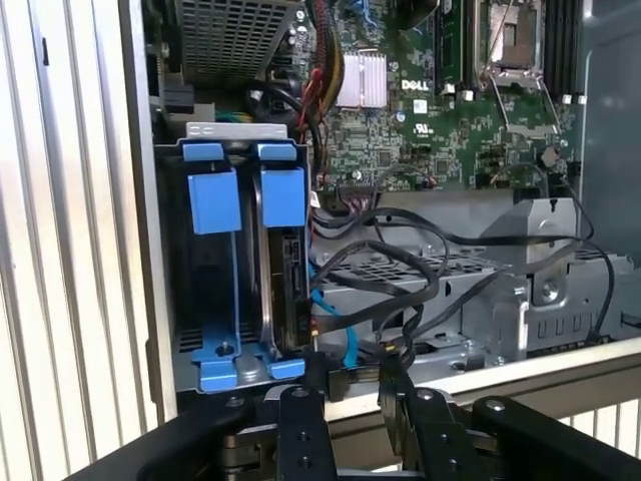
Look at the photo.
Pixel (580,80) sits 15.5 in from the camera.
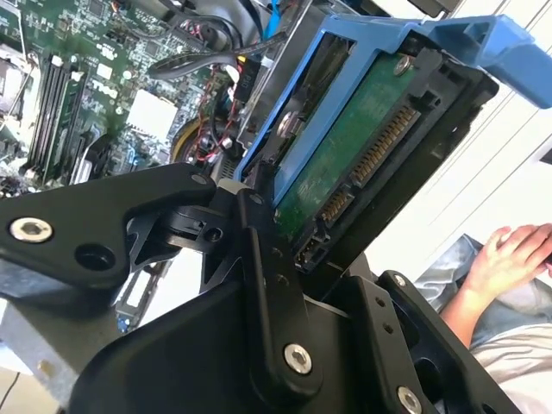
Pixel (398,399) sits 2.7 in from the camera.
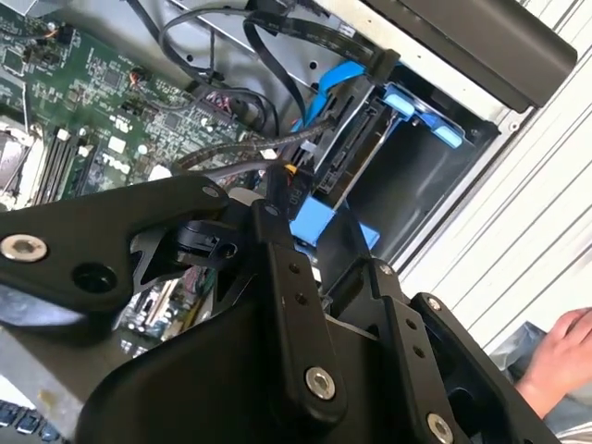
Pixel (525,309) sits 17.6 in from the camera.
